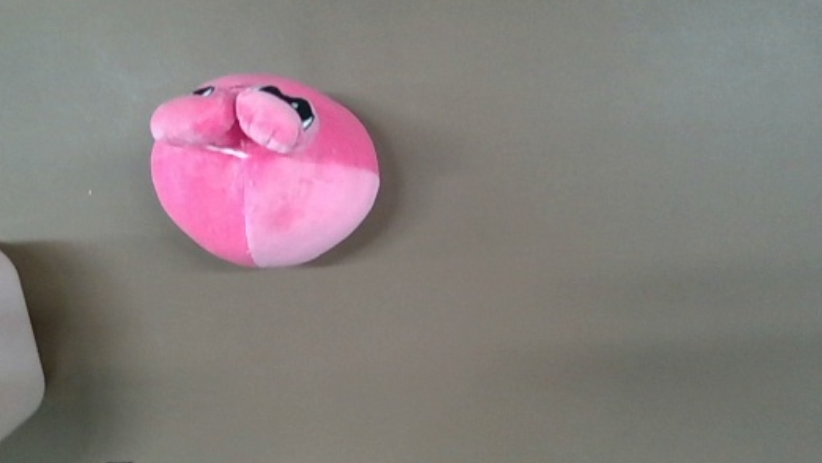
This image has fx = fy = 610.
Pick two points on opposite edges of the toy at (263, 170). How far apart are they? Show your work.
Actual size ≈ 18.3 cm
Edges: (151, 174), (376, 167)
Apparent size = √((376 - 151)² + (174 - 167)²) = 225 px
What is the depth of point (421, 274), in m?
0.59
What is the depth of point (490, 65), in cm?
54.5
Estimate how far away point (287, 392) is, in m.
0.62
